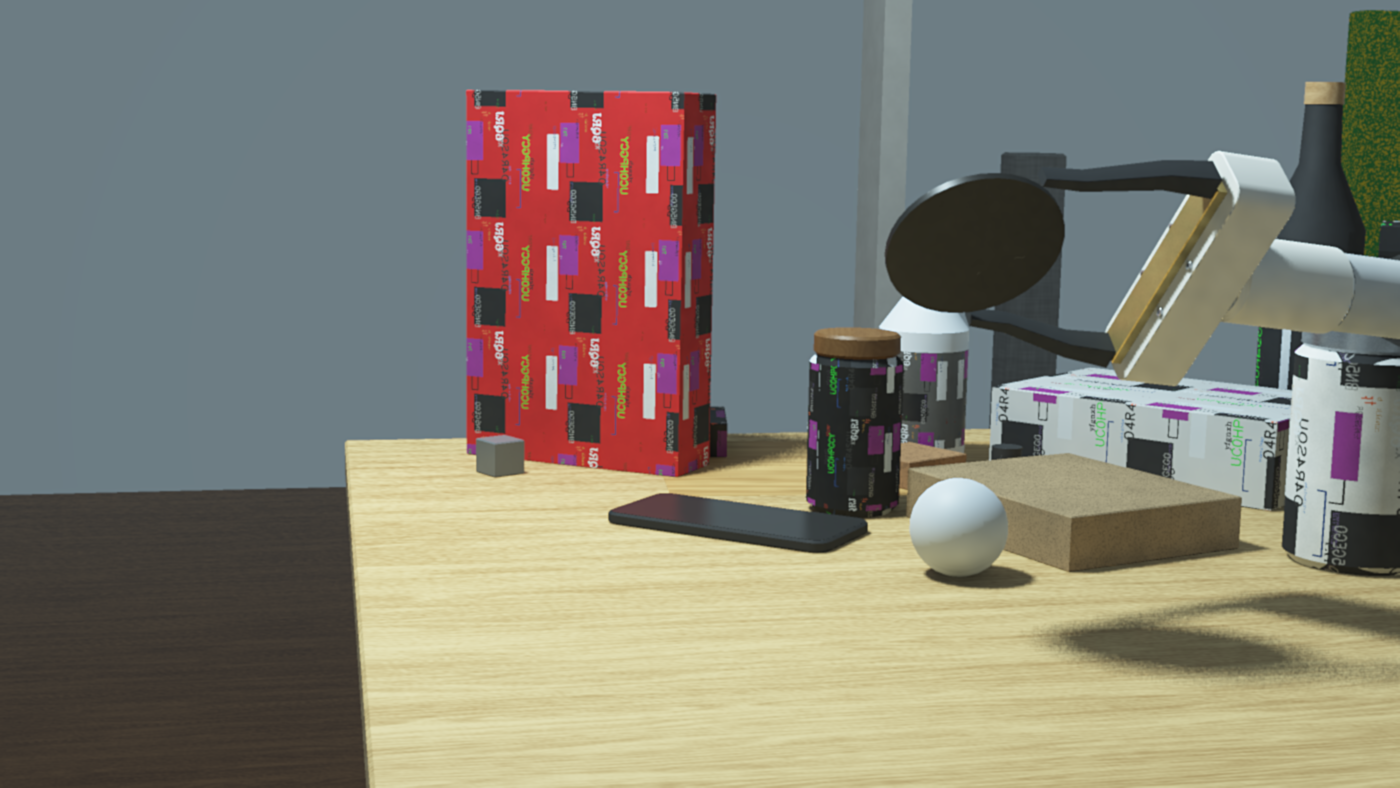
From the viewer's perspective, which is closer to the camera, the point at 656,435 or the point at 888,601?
the point at 888,601

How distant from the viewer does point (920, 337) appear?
1.35m

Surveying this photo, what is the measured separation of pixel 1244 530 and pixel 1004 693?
0.41 metres

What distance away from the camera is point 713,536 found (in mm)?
1122

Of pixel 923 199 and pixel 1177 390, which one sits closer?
pixel 923 199

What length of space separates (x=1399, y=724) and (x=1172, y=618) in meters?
0.18

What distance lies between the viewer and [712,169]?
1325 millimetres

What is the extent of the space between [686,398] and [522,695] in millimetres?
527

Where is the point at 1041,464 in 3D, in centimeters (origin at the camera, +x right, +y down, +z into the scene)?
(23.3, 4.8, 121.2)

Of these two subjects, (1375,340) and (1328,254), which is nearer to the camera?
(1328,254)

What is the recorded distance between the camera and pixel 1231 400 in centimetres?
132.0

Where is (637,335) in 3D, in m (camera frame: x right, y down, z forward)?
(-0.046, -0.043, 1.313)

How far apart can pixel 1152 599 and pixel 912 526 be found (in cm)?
14.1

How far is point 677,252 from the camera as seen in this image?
4.232ft

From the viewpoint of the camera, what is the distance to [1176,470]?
1277mm

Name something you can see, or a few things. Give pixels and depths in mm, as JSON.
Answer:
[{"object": "phone", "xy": [740, 522], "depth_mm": 1135}, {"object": "coaster", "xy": [974, 243], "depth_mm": 906}]

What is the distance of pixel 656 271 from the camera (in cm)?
129.9

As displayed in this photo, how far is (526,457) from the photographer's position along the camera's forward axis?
1.37 metres
